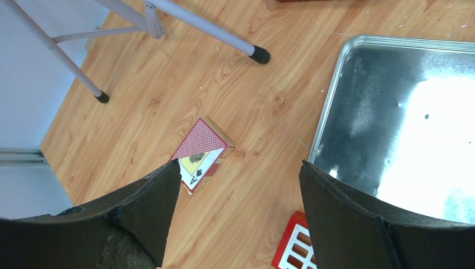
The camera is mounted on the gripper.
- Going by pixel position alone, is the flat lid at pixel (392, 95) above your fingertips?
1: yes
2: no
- 1
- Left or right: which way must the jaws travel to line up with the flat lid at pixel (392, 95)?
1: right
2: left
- 1
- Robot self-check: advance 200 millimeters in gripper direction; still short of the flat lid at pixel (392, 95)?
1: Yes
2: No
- 2
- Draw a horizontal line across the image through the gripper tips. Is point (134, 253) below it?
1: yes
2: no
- 1
